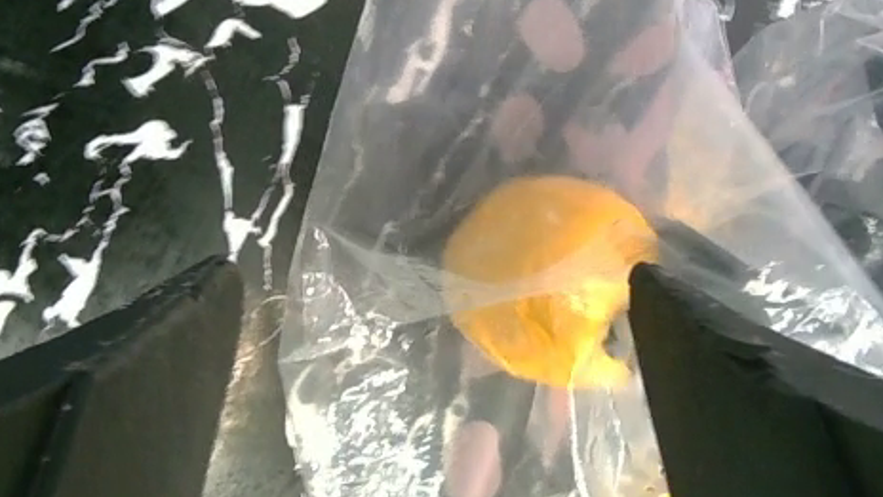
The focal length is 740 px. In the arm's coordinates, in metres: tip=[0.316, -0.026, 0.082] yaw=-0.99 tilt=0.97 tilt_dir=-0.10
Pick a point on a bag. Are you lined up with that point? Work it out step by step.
Bag: pixel (486, 59)
Spot straight below the gripper: (258, 214)
Offset right in the picture ~ 0.082 m
Offset up in the picture ~ 0.042 m
Picture right, in the arm's axes = (cos(yaw), sin(yaw)) = (cos(-0.99), sin(-0.99)) = (0.549, -0.836)
Picture up, in the arm's axes = (-sin(yaw), cos(yaw)) = (0.836, 0.549)
Move = offset right * picture right + offset up * picture up = 0.082 * (0.549, -0.836) + 0.042 * (0.836, 0.549) = (0.080, -0.045) m
New position = tip + move = (0.316, -0.026) + (0.080, -0.045) = (0.396, -0.071) m
Distance to move = sqrt(0.080**2 + (-0.045)**2) = 0.092 m
Lined up (within 0.02 m)? 0.092 >= 0.02, so no
